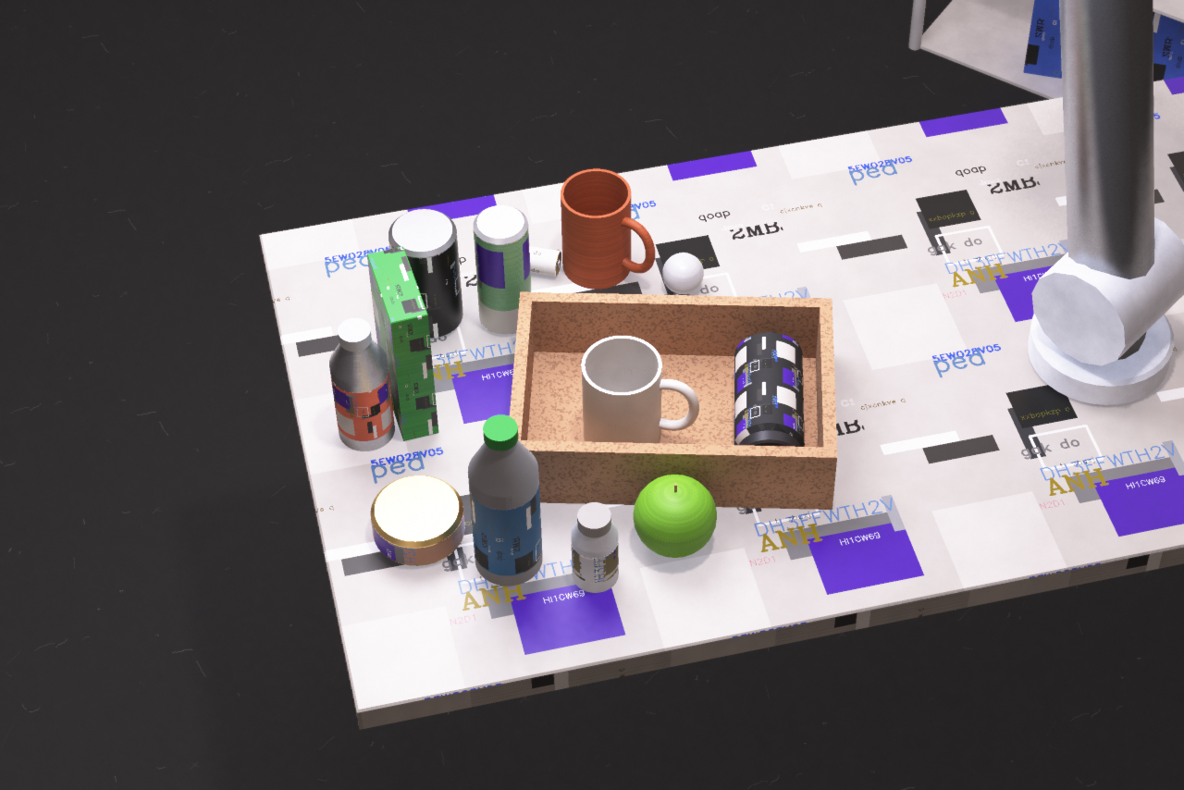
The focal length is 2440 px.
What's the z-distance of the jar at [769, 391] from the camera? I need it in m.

2.28 m.

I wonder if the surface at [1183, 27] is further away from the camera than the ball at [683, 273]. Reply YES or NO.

YES.

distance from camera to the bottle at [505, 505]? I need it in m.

2.13 m.

